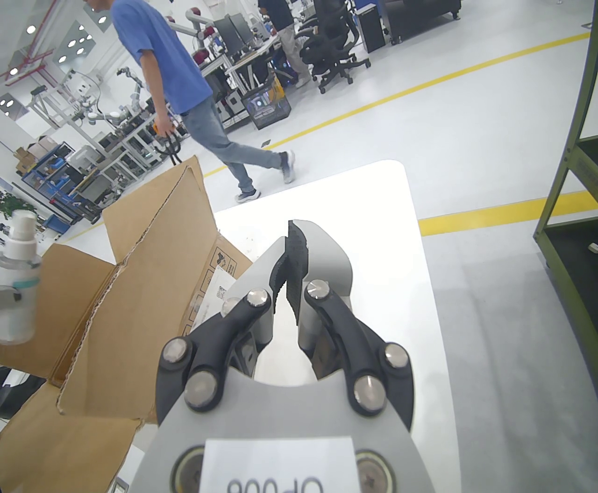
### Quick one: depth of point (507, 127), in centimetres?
Point (507, 127) sits about 109.8 cm away.

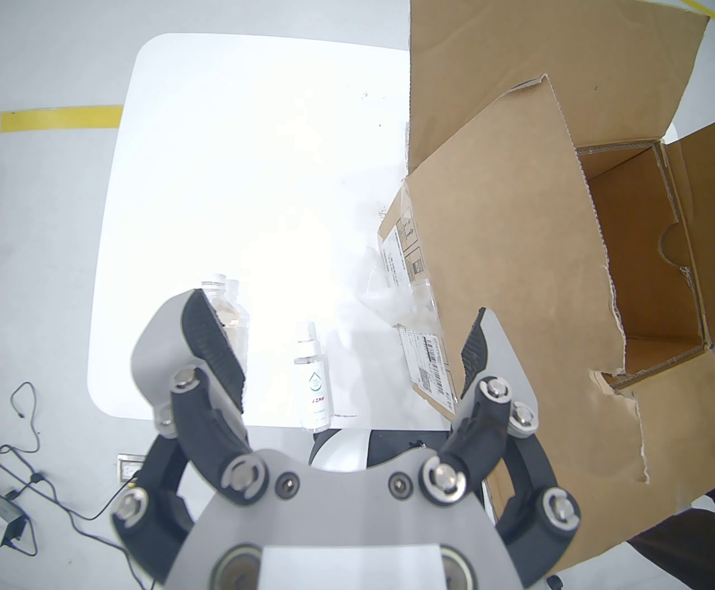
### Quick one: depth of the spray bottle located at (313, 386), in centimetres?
The spray bottle located at (313, 386) sits about 33.6 cm away.

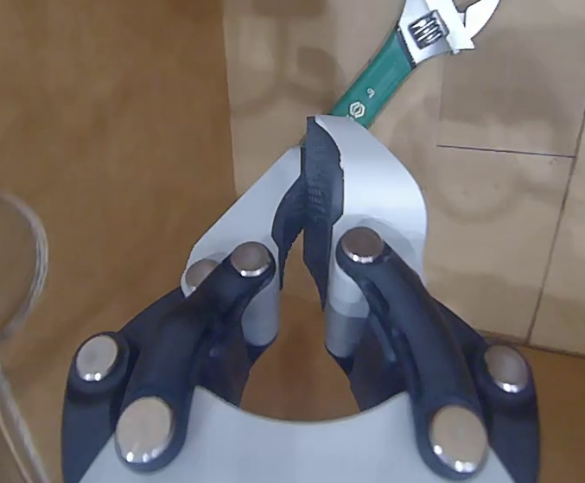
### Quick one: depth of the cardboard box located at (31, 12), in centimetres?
The cardboard box located at (31, 12) sits about 11.4 cm away.

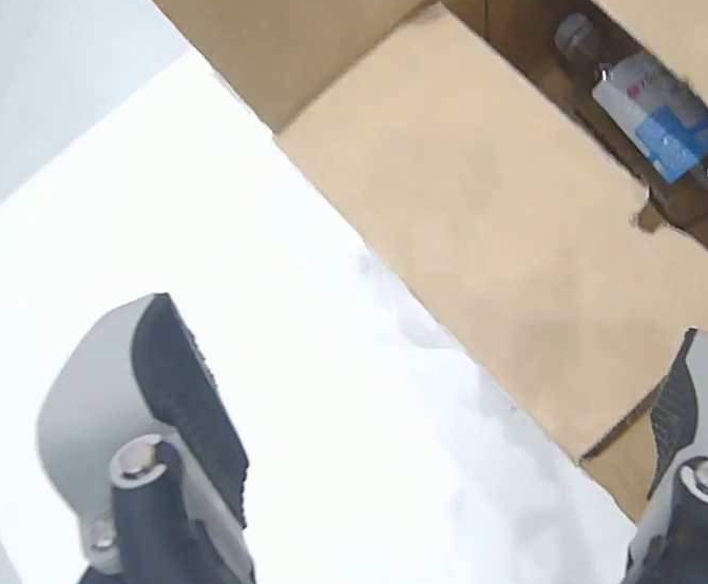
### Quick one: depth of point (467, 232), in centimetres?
Point (467, 232) sits about 25.3 cm away.

